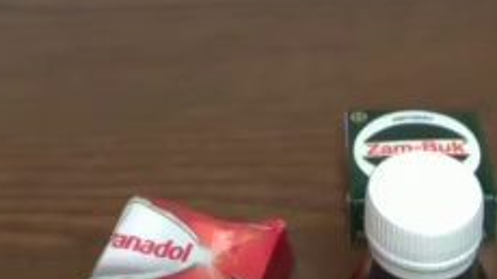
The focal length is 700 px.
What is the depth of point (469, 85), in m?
0.395
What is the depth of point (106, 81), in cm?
44.3
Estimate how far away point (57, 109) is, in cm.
42.5
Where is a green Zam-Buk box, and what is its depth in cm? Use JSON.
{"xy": [387, 133], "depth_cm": 32.9}
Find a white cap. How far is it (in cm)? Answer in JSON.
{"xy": [426, 217], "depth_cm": 17.5}
